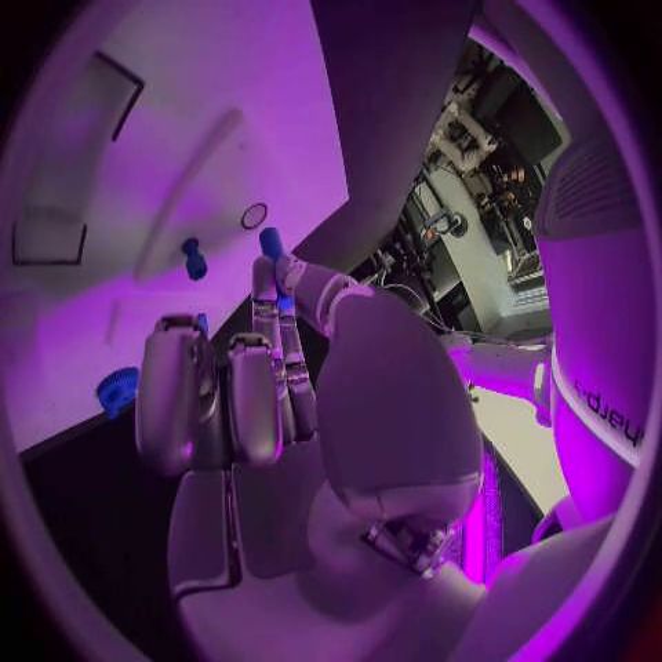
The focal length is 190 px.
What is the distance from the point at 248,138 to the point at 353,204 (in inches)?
7.17

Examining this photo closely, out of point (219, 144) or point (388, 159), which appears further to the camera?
point (388, 159)

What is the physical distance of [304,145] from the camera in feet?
0.340

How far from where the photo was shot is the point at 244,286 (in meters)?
0.213

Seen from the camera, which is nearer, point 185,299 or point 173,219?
point 173,219

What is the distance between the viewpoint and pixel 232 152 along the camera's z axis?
7.5 cm

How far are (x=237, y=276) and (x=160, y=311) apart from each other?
85 mm

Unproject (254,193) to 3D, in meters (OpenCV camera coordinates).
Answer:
(-0.051, -0.077, 0.111)

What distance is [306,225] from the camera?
0.650 feet

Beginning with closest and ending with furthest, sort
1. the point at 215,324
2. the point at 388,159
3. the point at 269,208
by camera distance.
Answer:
1. the point at 269,208
2. the point at 388,159
3. the point at 215,324

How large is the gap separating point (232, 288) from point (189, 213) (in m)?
0.116

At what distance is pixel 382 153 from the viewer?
0.165 meters

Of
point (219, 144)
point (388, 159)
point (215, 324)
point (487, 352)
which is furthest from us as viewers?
point (487, 352)

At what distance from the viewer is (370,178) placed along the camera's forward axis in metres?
0.197

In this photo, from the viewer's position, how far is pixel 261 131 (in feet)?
0.252

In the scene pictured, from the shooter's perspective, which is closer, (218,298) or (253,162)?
(253,162)

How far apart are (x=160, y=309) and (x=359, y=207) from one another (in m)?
0.267

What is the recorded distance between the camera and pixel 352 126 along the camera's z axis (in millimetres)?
111

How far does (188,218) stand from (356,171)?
0.165 m

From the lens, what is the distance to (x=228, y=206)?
0.102m

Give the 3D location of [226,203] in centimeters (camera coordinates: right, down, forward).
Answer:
(-6.5, -6.7, 10.0)

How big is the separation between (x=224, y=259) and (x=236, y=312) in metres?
0.134

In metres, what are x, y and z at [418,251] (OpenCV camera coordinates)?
(0.297, -0.203, 0.533)
